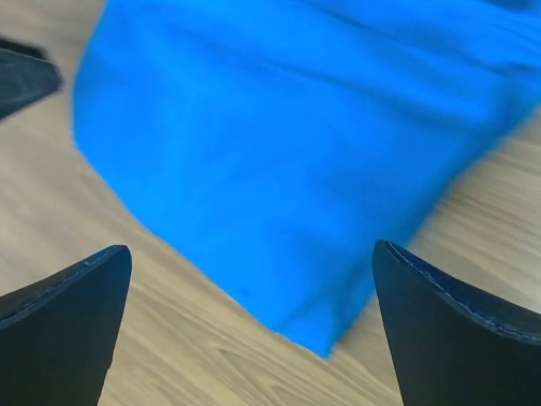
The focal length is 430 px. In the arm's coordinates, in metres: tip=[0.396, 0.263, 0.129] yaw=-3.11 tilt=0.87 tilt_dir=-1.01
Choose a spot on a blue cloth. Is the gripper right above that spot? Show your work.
Blue cloth: pixel (286, 96)
Where the gripper would land: (335, 213)
Error right in the picture ≈ -0.027 m
Error up in the picture ≈ 0.059 m
Picture right, in the arm's axes = (cos(yaw), sin(yaw)) = (cos(-3.11), sin(-3.11)) = (-1.000, -0.032)
Picture up, in the arm's axes = (-sin(yaw), cos(yaw)) = (0.032, -1.000)
Move = error right × picture right + error up × picture up = -0.027 × (-1.000, -0.032) + 0.059 × (0.032, -1.000) = (0.029, -0.058) m
New position = tip + move = (0.396, 0.263) + (0.029, -0.058) = (0.425, 0.205) m
Distance to move = √(0.029² + (-0.058)²) = 0.065 m
Lined up (within 0.02 m)? 0.065 ≥ 0.02, so no
